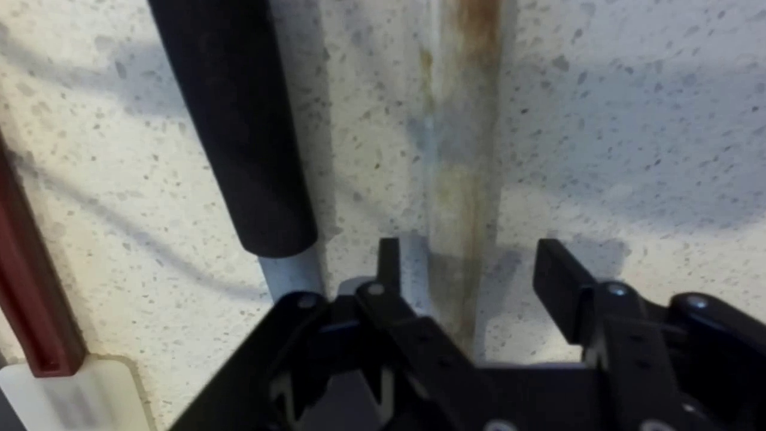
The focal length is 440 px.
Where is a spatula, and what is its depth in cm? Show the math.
Position in the image: (239, 137)
Opposite edges: (207, 156), (292, 127)
Apparent size = sqrt((292 - 207)^2 + (156 - 127)^2) = 90 px
Physical size: about 2.6 cm
Depth = focal length * physical size / apparent size = 440 * 2.6 / 90 = 12.7 cm
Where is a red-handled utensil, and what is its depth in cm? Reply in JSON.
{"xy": [30, 287], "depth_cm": 15.4}
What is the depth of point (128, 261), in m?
0.16
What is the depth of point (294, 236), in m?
0.15
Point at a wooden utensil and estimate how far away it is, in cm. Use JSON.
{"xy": [458, 198], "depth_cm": 15.3}
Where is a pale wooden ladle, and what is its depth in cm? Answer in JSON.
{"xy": [460, 173], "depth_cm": 14.7}
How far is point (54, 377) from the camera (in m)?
0.18
